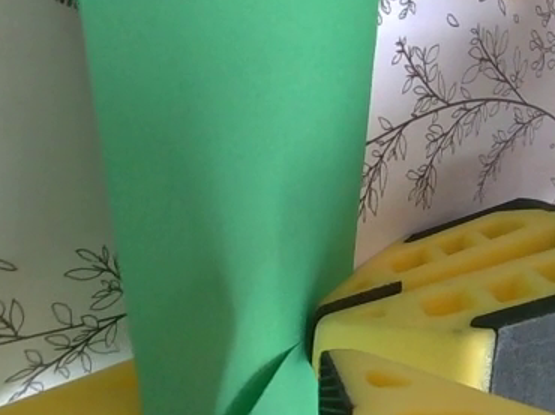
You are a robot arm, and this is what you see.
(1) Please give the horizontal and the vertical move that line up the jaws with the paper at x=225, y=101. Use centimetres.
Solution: left by 0 centimeters, up by 4 centimeters
